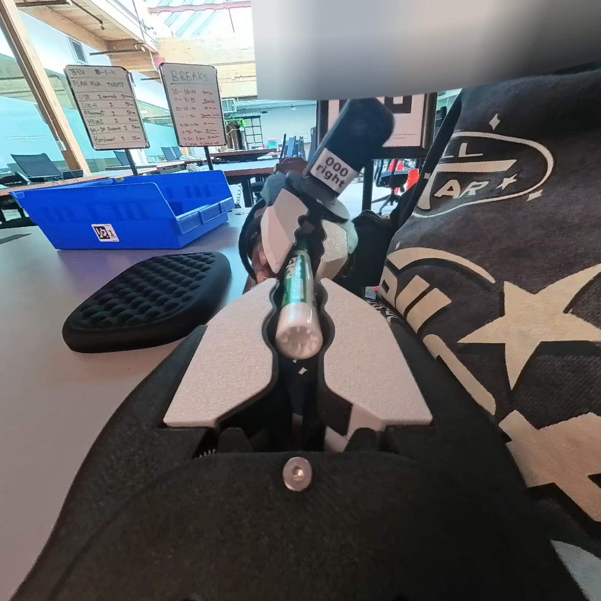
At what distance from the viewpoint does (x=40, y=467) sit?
5.08 inches

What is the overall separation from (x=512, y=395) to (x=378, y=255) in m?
0.241

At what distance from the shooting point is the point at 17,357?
0.209 m

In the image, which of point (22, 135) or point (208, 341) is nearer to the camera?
point (208, 341)

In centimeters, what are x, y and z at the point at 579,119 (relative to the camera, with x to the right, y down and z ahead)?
(14.0, -9.1, 12.6)

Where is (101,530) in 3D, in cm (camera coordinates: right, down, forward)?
(-3.3, 3.9, 4.3)

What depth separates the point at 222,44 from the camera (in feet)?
16.180

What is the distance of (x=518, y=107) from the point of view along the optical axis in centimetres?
15.0

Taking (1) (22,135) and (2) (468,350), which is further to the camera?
(1) (22,135)

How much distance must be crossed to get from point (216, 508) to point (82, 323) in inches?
9.33

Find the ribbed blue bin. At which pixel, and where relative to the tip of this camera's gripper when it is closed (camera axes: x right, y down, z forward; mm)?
(130, 211), offset (-262, -128, 246)

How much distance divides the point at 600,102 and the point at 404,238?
0.116m

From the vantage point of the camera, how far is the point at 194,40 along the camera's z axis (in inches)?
194.96

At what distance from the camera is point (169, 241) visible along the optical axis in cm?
41.0

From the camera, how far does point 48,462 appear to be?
0.430 ft

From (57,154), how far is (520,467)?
597.4 cm

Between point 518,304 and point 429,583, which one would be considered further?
point 518,304

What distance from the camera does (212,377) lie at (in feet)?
0.242

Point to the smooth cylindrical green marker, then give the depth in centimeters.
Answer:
(296,286), 12.0 centimeters
